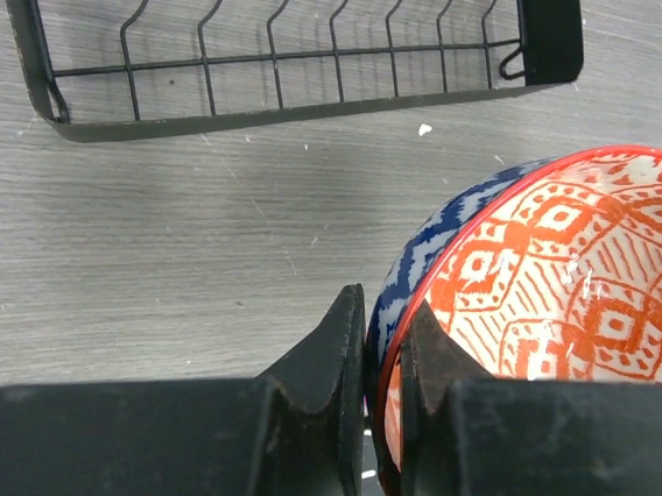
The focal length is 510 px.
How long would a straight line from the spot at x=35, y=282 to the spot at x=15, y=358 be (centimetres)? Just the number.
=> 3.9
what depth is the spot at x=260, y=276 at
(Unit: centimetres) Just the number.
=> 30.3
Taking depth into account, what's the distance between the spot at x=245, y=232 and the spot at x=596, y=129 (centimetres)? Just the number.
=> 28.8
